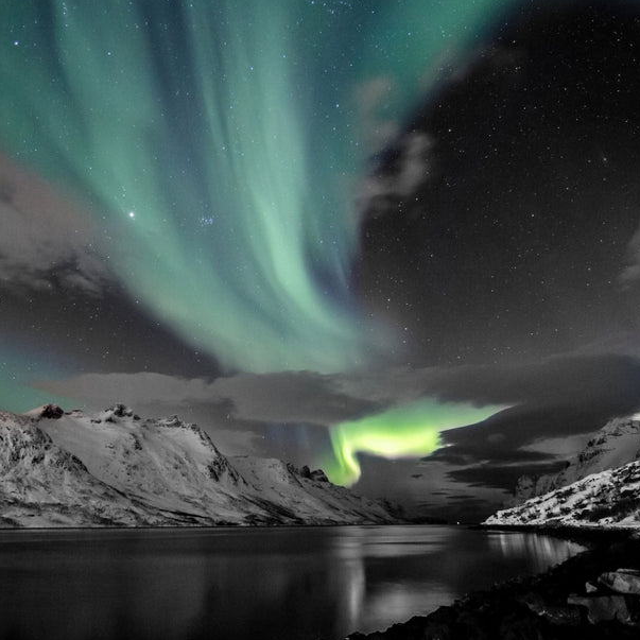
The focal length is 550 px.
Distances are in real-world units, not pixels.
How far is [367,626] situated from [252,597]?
15841 millimetres

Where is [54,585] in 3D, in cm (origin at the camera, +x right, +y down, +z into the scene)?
(-2540, 2548, 5134)

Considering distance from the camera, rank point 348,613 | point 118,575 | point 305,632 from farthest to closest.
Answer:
point 118,575, point 348,613, point 305,632

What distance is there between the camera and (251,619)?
33.6 m

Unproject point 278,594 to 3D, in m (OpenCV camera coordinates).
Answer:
(-3.45, 22.85, 45.00)

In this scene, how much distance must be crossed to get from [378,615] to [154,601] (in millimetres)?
17433

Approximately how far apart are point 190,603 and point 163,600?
284 cm

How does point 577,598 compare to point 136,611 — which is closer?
point 577,598

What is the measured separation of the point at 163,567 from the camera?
72639 mm

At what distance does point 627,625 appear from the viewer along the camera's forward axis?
21.5 meters

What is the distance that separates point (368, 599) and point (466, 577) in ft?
65.2

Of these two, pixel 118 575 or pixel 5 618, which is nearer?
pixel 5 618

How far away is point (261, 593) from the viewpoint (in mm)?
45782

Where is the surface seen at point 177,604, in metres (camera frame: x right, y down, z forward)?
(-10.51, 21.07, 39.85)

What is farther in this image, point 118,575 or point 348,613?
point 118,575

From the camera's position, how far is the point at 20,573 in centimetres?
6266

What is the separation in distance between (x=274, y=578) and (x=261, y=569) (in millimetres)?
13137

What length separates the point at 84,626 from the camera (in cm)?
3099

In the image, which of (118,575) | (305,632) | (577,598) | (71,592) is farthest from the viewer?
(118,575)

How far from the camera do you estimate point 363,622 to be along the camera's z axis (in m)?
32.8

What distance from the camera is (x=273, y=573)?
6380 centimetres

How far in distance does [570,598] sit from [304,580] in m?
39.7

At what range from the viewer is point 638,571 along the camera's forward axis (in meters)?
25.2
